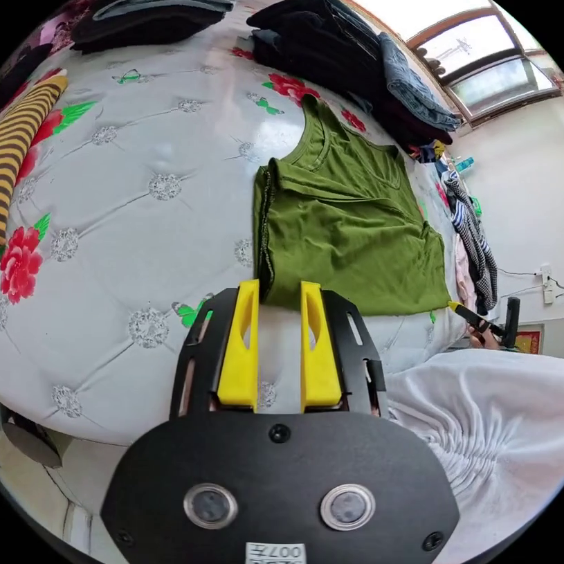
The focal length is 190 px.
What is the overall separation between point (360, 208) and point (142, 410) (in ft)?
1.342

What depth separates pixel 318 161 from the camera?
28.9 cm

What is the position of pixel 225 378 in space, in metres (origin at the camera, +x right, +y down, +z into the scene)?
(-0.021, 0.037, 0.067)

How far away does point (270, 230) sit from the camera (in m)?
0.226

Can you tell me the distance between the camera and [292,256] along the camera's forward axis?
242mm

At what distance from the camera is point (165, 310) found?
6.38 inches

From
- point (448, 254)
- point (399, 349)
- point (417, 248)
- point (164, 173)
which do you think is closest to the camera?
point (164, 173)

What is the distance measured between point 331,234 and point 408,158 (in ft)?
2.035

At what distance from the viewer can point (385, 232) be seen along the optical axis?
32.3 centimetres

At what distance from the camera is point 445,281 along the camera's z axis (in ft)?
1.587

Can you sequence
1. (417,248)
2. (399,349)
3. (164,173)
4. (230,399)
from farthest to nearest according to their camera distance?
(417,248), (399,349), (164,173), (230,399)

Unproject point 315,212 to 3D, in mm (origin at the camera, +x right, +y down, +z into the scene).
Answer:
(48, -101, 268)

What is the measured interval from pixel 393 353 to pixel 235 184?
1.185 ft

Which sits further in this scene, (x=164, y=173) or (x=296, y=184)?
(x=296, y=184)

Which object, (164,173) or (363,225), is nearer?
(164,173)

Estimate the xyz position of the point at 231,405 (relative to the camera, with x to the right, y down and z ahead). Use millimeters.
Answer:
(-18, 44, 61)

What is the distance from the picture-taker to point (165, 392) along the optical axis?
145 millimetres

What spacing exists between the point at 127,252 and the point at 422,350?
0.535 m

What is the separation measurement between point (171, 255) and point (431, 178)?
103.8 centimetres

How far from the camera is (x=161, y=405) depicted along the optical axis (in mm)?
140

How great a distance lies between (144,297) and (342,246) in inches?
10.23

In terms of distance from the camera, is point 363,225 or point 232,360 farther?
point 363,225

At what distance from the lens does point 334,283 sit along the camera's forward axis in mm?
273
